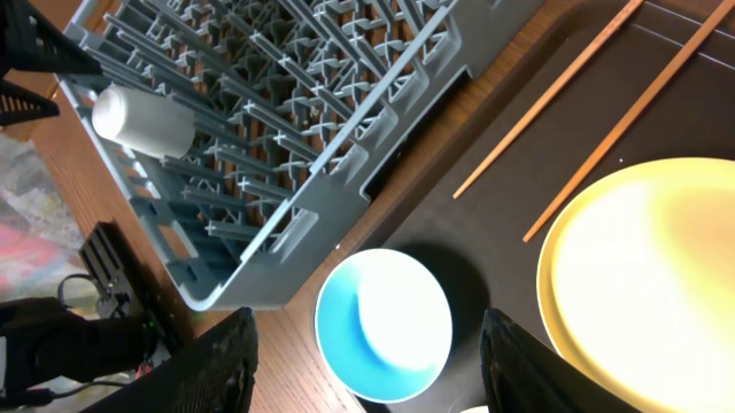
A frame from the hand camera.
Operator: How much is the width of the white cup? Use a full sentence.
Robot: A gripper closing on the white cup needs an opening of about 6.5 cm.
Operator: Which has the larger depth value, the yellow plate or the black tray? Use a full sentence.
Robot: Ranking the yellow plate and the black tray by depth, the farther comes out as the black tray.
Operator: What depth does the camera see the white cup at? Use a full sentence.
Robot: From the look of it, the white cup is 39.1 cm from the camera.
